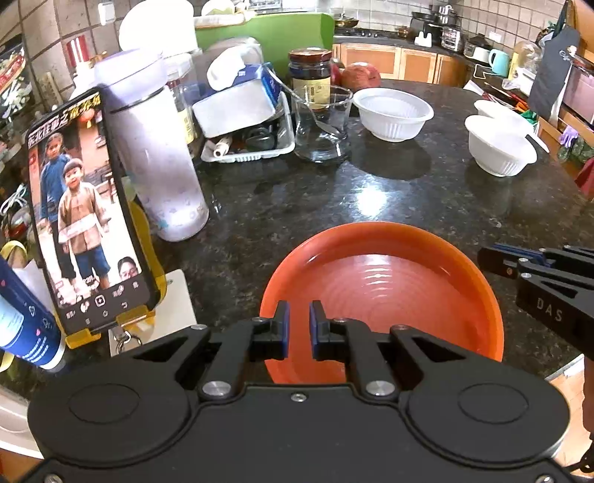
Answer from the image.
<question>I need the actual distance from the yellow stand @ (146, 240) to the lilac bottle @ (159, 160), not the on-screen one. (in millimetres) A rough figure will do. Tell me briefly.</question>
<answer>93 millimetres or so.</answer>
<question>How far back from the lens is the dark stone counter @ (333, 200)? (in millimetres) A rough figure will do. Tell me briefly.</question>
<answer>Somewhere near 313 millimetres.</answer>
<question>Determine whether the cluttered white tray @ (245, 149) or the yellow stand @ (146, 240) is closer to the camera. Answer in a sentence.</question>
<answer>I'd say the yellow stand.</answer>
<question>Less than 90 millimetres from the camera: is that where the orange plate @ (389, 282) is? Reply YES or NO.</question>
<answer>NO</answer>
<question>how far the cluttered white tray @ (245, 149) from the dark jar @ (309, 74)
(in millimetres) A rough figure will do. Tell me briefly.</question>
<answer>Estimated: 149 millimetres.</answer>
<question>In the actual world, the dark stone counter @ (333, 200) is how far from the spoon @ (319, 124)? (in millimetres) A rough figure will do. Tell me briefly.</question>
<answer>114 millimetres</answer>
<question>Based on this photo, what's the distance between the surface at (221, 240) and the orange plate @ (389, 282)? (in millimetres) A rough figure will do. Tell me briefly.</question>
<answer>Best guess: 171 millimetres.</answer>
